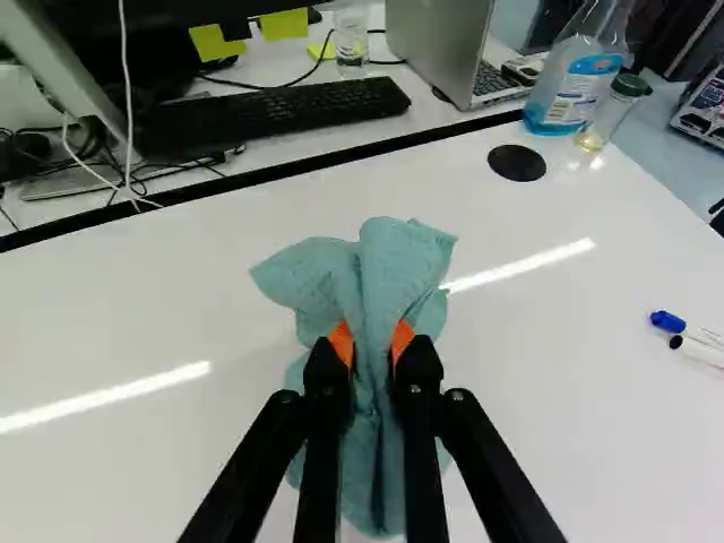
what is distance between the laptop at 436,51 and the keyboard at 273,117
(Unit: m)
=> 0.315 metres.
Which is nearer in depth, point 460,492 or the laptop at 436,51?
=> Point 460,492.
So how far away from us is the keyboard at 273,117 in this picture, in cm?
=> 43.0 centimetres.
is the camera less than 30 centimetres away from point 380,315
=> Yep.
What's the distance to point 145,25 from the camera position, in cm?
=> 34.3 centimetres.
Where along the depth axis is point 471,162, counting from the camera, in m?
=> 0.429 metres.
